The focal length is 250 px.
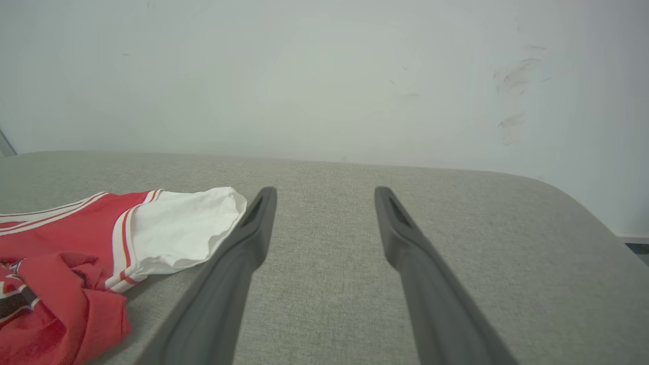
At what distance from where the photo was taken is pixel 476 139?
1.773 ft

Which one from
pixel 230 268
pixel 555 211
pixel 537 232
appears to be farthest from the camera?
pixel 555 211

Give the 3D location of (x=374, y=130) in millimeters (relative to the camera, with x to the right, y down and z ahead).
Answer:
(116, -114, 563)

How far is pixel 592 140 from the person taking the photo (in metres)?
0.50

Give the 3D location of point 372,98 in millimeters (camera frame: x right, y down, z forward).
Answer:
(103, -175, 527)

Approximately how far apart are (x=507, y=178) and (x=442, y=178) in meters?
0.11

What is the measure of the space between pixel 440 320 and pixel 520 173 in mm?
661

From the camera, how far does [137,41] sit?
21.22 inches

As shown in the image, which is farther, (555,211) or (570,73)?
(570,73)

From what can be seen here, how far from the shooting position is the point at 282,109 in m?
0.57

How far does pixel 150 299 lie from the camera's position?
0.20 metres

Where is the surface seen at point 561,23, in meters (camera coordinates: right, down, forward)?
(0.415, -0.274, 0.410)

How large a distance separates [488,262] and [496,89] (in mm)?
404

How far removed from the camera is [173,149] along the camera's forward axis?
67.2 centimetres

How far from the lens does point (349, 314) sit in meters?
0.19

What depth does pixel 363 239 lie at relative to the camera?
0.837 ft

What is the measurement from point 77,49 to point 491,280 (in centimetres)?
91.7

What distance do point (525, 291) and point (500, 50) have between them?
440mm

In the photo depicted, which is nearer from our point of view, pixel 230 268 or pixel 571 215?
pixel 230 268

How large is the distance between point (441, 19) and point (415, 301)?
1.716 feet

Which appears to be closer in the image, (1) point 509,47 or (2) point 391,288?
(2) point 391,288

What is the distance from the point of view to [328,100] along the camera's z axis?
0.54 meters

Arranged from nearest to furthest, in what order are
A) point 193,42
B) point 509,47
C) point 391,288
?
point 391,288 → point 509,47 → point 193,42
